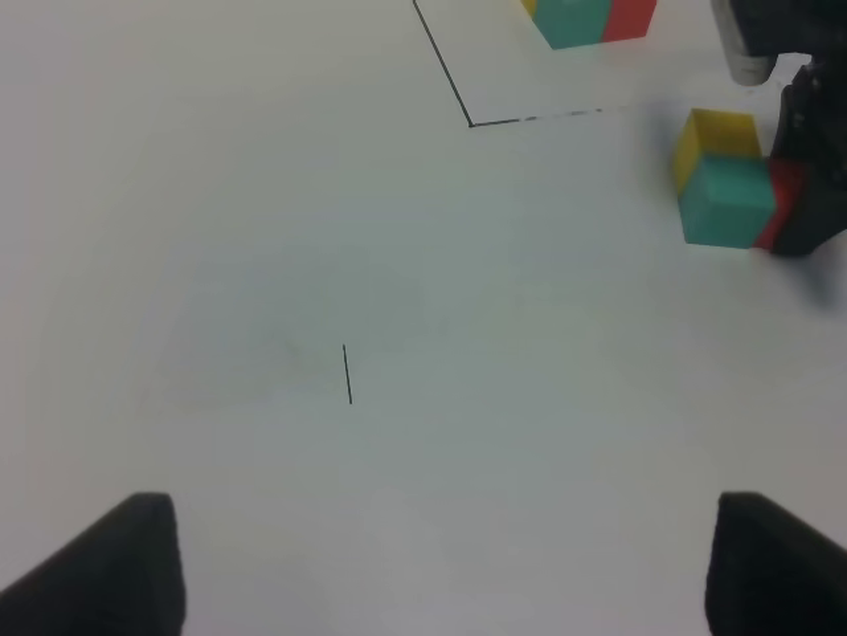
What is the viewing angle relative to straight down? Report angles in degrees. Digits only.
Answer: 36
